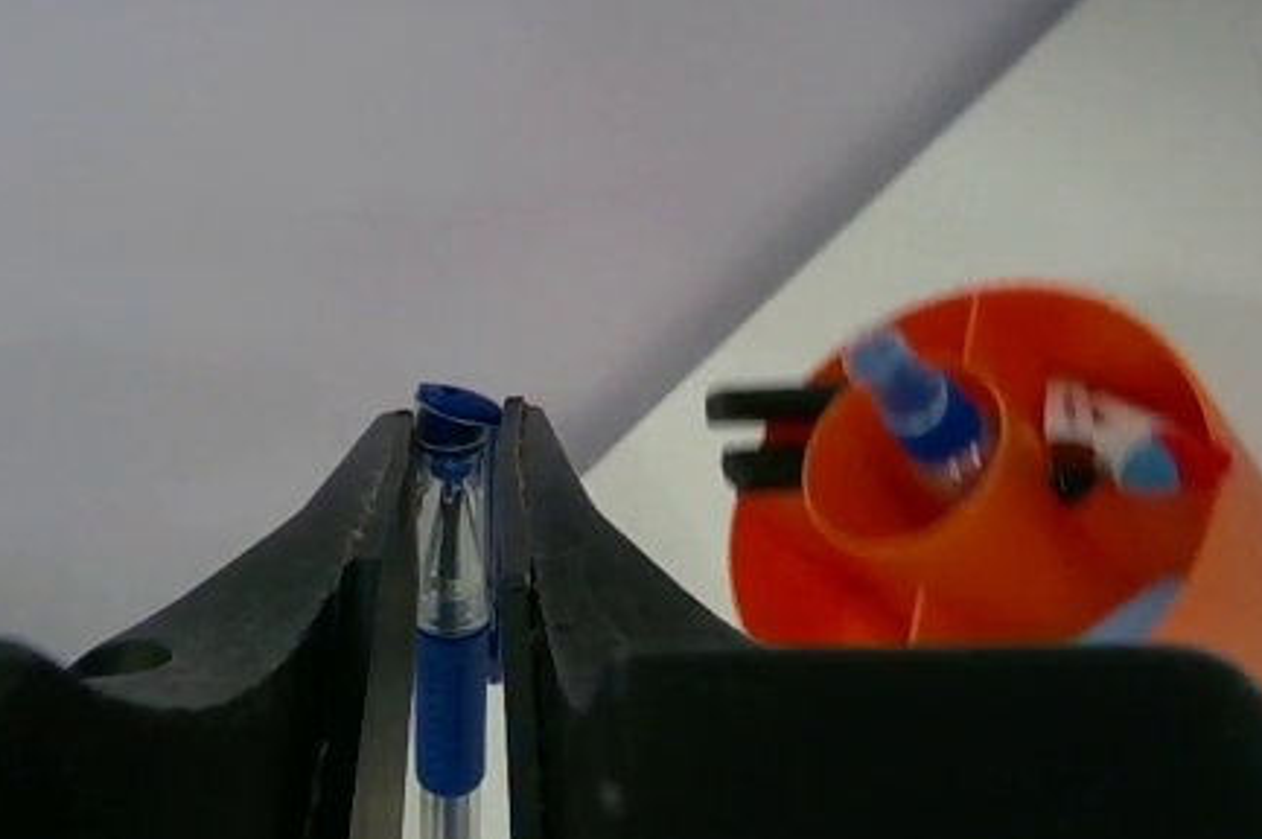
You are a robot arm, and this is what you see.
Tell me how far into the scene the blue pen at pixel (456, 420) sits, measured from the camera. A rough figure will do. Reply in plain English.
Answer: About 6 inches.
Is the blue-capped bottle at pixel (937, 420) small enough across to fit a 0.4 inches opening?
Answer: Nope
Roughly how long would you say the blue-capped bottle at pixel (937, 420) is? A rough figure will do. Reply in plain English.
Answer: It comes to about 2 inches.
